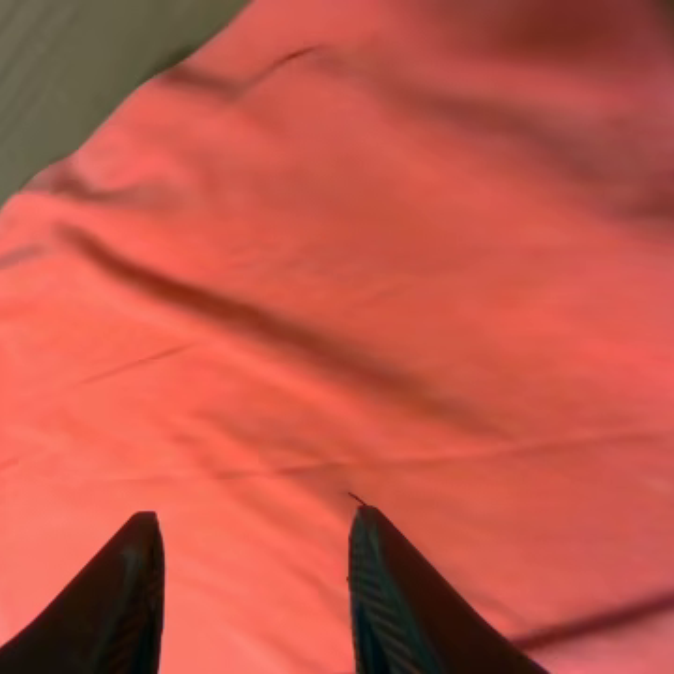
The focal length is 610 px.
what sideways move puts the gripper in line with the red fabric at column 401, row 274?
Right 0.055 meters.
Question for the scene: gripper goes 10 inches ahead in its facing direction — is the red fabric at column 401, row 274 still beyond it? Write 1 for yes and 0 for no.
0
